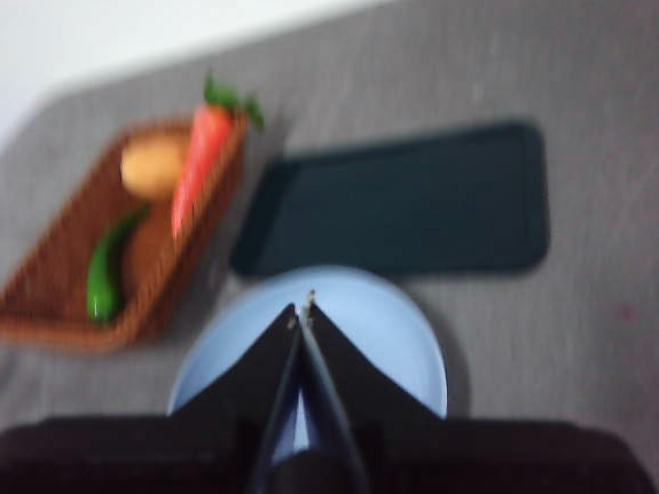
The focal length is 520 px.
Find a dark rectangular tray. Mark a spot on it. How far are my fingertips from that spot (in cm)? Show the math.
Where the fingertips would meet: pixel (305, 341), depth ≈ 12.3 cm
Dark rectangular tray: pixel (407, 202), depth ≈ 44.2 cm
Forward = object depth − fingertip depth = 44.2 − 12.3 = 31.9 cm
Right of the fingertips ≈ 9.0 cm
Down from the fingertips ≈ -4.2 cm
Total distance = √(forward² + right² + down²) = √(31.9² + 9.0² + (-4.2)²) = 33.4 cm
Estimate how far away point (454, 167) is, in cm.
44.5
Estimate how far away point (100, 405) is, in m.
0.440
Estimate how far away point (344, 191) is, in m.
0.483
